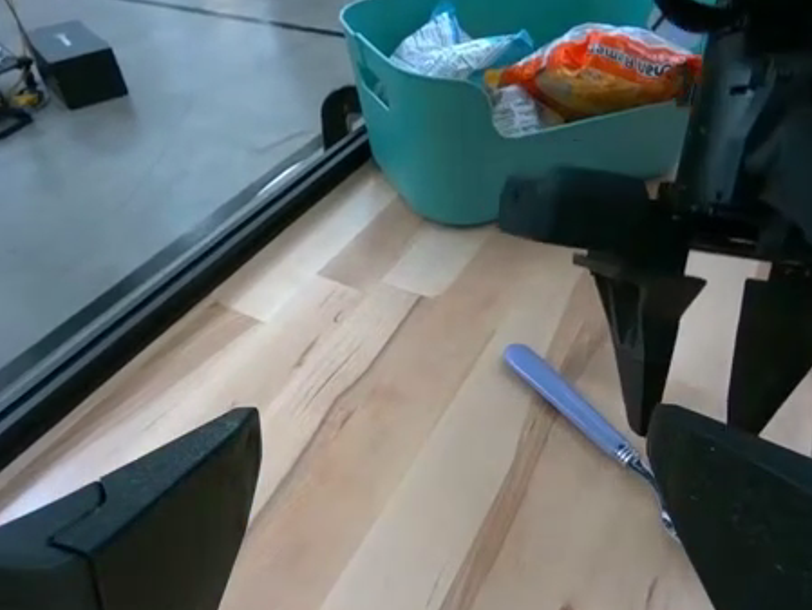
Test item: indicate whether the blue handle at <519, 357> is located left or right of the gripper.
Right.
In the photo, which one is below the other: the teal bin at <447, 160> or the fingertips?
The fingertips.
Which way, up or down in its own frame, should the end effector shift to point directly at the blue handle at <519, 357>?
Down.
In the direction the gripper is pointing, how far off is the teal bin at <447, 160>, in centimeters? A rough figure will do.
30 centimeters.
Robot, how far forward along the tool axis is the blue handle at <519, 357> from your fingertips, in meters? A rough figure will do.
0.21 meters.
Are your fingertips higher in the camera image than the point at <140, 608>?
Yes.
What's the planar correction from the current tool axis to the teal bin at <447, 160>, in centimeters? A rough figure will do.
Right by 2 centimeters / up by 3 centimeters.
